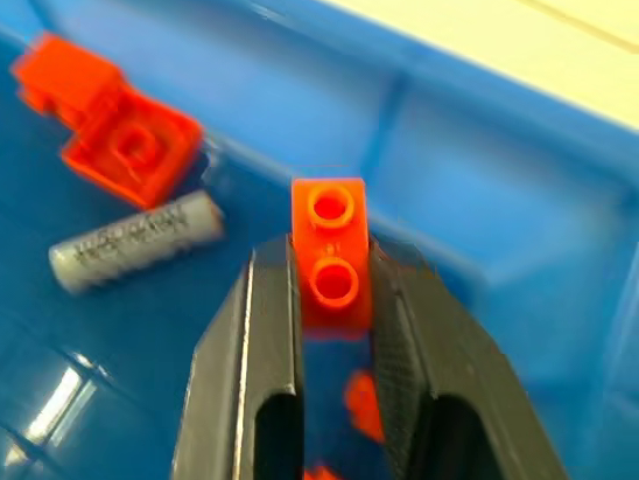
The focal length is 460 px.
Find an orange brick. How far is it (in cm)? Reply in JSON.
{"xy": [331, 251], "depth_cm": 9.0}
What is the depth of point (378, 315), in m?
0.08
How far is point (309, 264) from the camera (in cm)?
8.9
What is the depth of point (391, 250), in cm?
8.4
